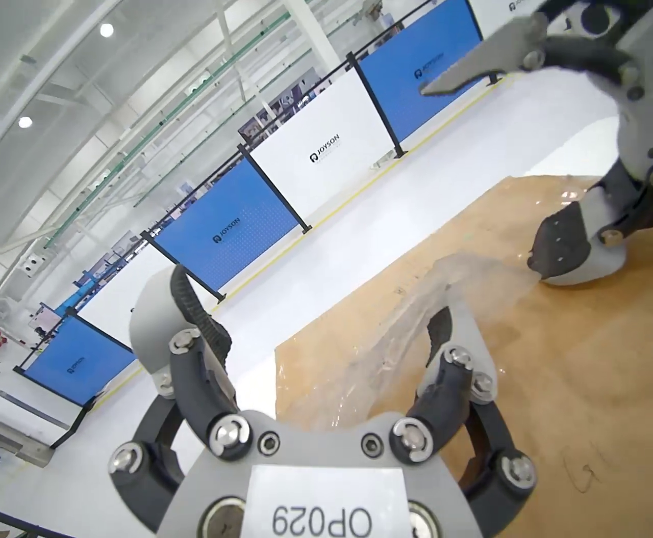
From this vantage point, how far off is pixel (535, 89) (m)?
2.186 meters
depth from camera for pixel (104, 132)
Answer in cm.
646.4 centimeters
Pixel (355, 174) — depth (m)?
2.989 meters
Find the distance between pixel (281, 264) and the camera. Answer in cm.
279.9 centimeters
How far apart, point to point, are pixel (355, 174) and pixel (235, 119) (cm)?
612.2 centimeters
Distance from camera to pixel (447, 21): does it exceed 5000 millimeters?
no
